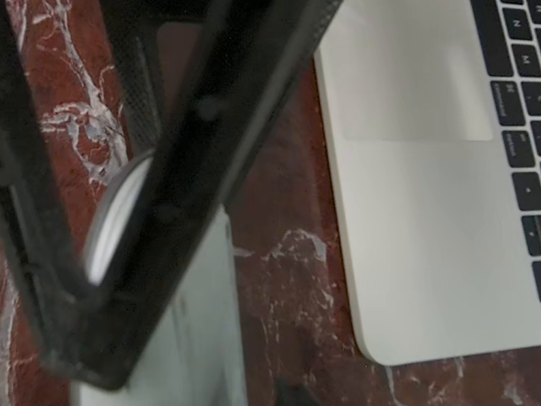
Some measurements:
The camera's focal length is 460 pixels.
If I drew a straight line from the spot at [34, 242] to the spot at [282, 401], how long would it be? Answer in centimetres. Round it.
about 6 centimetres

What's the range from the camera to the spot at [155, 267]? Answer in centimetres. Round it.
about 6 centimetres

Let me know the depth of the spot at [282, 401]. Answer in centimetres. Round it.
about 9 centimetres

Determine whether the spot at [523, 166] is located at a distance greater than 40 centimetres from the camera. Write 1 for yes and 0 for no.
0

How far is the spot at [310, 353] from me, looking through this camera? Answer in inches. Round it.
about 8 inches

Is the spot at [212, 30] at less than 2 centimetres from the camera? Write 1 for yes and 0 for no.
0

